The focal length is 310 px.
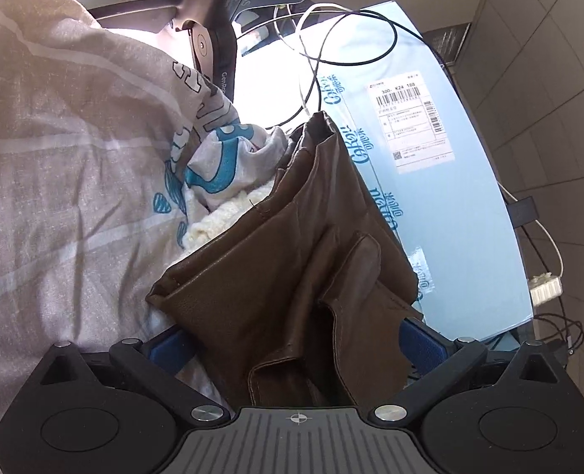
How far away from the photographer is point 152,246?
0.458 feet

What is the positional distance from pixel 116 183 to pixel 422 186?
30.6cm

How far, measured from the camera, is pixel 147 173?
0.488 ft

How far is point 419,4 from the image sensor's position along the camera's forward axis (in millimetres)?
1961

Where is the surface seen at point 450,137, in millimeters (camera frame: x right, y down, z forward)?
(184, -118, 318)

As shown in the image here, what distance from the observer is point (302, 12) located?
32.3 cm

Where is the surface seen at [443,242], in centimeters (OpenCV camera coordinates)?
(16.9, 0.5, 32.0)

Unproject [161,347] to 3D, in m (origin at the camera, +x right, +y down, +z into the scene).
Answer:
(-0.048, 0.040, 0.103)

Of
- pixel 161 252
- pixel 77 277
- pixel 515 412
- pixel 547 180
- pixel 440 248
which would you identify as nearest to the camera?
pixel 515 412

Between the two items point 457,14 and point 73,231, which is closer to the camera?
point 73,231

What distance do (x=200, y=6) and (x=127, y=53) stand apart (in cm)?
5.8

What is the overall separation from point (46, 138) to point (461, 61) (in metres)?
4.27

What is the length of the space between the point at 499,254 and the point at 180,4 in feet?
1.25

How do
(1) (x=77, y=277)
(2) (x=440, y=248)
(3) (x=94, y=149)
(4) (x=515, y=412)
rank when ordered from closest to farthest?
(4) (x=515, y=412), (1) (x=77, y=277), (3) (x=94, y=149), (2) (x=440, y=248)

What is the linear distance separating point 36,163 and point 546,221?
3720 mm

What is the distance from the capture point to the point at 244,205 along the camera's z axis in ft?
0.54

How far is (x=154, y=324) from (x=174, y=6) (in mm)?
190

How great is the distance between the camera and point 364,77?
0.34m

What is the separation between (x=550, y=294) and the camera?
0.33m

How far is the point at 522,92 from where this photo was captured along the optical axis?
210.5 cm

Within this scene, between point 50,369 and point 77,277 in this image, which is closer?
point 50,369

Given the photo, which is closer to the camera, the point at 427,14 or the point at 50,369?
the point at 50,369

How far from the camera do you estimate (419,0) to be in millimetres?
1911
